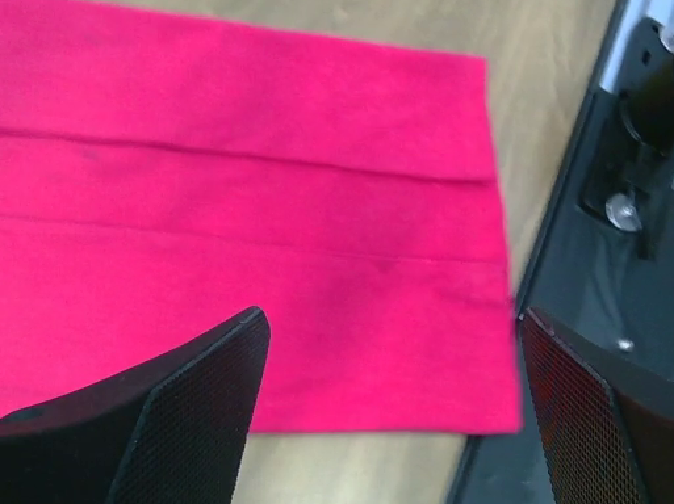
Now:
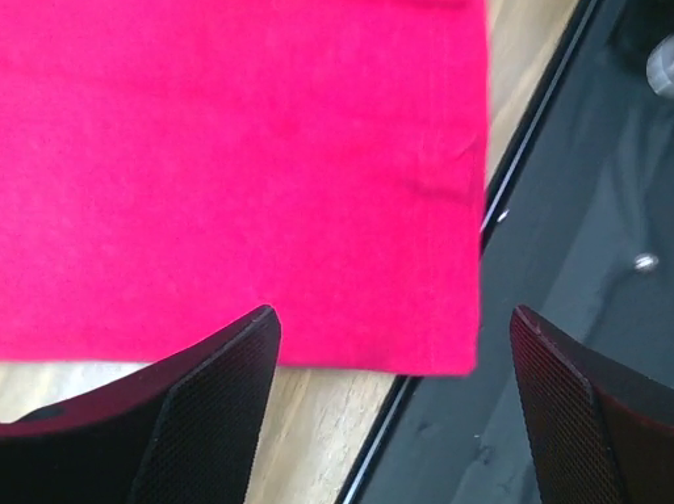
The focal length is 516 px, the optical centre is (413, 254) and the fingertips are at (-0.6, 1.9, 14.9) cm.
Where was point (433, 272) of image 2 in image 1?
[484, 357]
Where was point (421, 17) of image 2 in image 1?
[462, 192]
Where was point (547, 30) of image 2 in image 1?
[538, 195]
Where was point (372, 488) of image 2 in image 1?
out of view
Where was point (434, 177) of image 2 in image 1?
[482, 294]
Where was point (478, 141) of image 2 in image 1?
[505, 267]
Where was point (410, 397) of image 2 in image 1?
[475, 453]
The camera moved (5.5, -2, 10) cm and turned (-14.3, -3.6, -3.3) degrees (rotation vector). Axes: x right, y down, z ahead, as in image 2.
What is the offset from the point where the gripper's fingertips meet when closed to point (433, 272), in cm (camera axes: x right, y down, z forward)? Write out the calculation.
Same point in image 1: (484, 357)
Lens distortion: small
Corrected for the turn = (484, 357) rotated by (14.3, 3.6, 3.3) degrees = (514, 232)
Shift in x = 514 - 433 = 81 px
Pixels from centre = 514 - 413 = 101 px
Depth = (focal length · move right - pixels from centre · move ahead) / shift = (516 · 5.5 - 101 · 10) / 81 = (2838 - 1010) / 81 = 1828 / 81 = 22.6 cm
Right of the camera = (x - centre x) · depth / focal length = (433 - 413) · 22.6 / 516 = 0.9 cm
Down from the camera = (y - centre y) · depth / focal length = (272 - 254) · 22.6 / 516 = 0.8 cm
From the fingertips = (right, down, depth) - fingertips = (0.9, 0.8, 22.6) - (-0.6, 1.9, 14.9) = (1.5, -1.1, 7.7) cm
Between the fingers? no
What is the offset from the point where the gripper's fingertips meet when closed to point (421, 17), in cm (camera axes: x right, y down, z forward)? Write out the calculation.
Same point in image 1: (462, 192)
Lens distortion: small
Corrected for the turn = (462, 192) rotated by (14.3, 3.6, 3.3) degrees = (507, 57)
Shift in x = 507 - 421 = 86 px
Pixels from centre = 507 - 413 = 94 px
Depth = (focal length · move right - pixels from centre · move ahead) / shift = (516 · 5.5 - 94 · 10) / 86 = (2838 - 940) / 86 = 1898 / 86 = 22.1 cm
Right of the camera = (x - centre x) · depth / focal length = (421 - 413) · 22.1 / 516 = 0.3 cm
Down from the camera = (y - centre y) · depth / focal length = (17 - 254) · 22.1 / 516 = -10.2 cm
From the fingertips = (right, down, depth) - fingertips = (0.3, -10.2, 22.1) - (-0.6, 1.9, 14.9) = (0.9, -12.1, 7.2) cm
Between the fingers? no
